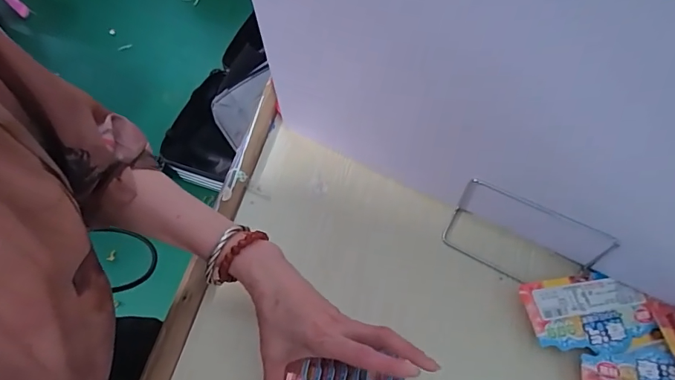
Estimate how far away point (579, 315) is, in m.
0.426
